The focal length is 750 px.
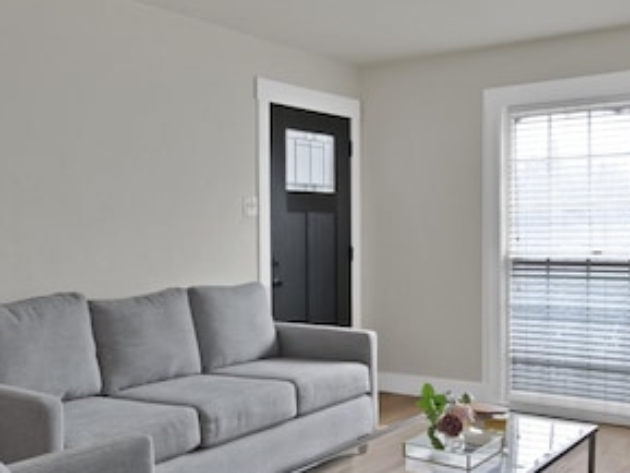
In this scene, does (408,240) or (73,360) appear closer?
(73,360)

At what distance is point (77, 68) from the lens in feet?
12.6

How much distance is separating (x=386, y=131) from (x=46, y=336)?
3154mm

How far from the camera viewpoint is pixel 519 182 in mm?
5066

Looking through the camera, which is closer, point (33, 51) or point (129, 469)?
point (129, 469)

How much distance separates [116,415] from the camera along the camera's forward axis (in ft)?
10.1

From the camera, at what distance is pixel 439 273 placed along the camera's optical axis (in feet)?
17.8

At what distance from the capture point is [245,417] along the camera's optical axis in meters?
3.37

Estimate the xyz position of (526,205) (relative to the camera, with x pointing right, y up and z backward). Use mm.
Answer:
(1430, 205, -5037)

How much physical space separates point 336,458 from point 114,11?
2634mm

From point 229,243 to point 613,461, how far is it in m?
2.51

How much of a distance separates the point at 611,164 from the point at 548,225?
57cm

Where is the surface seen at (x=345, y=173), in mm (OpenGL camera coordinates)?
(232, 470, -5606)

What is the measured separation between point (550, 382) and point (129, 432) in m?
3.06

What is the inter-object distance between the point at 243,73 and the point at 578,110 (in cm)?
216

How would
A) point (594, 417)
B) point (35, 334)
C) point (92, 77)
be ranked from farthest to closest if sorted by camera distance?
point (594, 417), point (92, 77), point (35, 334)

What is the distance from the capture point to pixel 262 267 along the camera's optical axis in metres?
4.88

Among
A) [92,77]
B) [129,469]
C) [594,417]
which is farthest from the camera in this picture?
[594,417]

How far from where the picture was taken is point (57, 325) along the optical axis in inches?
132

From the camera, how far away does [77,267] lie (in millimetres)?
3839

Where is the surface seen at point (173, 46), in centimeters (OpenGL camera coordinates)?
(-80, 108, -432)

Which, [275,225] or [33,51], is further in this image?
[275,225]

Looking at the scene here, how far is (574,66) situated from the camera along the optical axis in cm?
480
